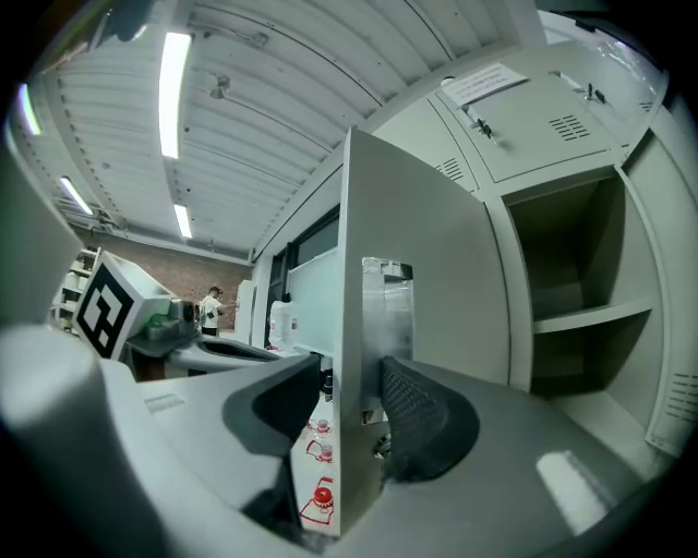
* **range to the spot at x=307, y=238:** 279 cm.
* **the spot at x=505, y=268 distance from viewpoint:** 19 cm.
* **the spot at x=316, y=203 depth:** 206 cm.
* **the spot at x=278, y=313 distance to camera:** 143 cm.
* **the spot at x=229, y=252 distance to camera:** 377 cm.
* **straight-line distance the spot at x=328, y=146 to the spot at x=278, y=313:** 179 cm.
